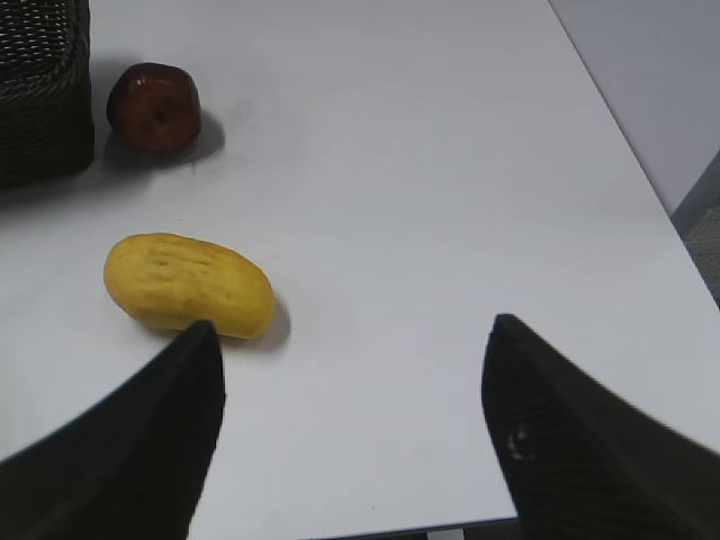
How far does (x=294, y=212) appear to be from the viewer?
0.428m

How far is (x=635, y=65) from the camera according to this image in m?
0.469

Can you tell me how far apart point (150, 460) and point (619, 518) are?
6.4 cm

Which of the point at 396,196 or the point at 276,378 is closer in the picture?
the point at 276,378

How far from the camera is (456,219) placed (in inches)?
16.72

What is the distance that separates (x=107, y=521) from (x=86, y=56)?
40.8 cm

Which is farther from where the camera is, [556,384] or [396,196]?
[396,196]

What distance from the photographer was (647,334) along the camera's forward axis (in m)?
0.368

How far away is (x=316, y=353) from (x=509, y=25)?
0.416m

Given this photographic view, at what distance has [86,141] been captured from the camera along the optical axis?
0.438 meters

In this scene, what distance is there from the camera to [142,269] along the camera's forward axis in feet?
1.100

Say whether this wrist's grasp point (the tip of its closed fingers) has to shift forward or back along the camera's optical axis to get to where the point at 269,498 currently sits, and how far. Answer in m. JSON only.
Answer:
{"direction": "forward", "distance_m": 0.185}

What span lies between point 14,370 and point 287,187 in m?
0.223

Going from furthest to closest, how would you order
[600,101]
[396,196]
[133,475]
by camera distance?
[600,101], [396,196], [133,475]

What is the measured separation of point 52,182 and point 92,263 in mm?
95

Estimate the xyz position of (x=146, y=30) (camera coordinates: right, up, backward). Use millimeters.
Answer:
(-221, 224, -569)

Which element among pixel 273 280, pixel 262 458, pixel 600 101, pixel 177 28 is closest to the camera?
pixel 262 458

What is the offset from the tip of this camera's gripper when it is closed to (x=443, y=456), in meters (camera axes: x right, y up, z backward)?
(0.048, -0.094, -0.199)

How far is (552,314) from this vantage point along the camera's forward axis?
37.6cm

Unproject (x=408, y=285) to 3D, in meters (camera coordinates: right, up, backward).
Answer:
(0.033, -0.025, -0.389)

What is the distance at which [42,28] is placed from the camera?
19.22 inches

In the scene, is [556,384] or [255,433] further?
[255,433]

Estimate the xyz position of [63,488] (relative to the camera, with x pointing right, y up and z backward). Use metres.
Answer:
(-0.035, -0.028, -0.064)

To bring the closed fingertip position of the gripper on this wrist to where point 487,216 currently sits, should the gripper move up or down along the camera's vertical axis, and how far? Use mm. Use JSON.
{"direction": "up", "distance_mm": 51}

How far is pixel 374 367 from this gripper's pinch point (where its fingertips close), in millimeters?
236

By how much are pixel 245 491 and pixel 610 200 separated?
337mm

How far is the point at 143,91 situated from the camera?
0.418 m
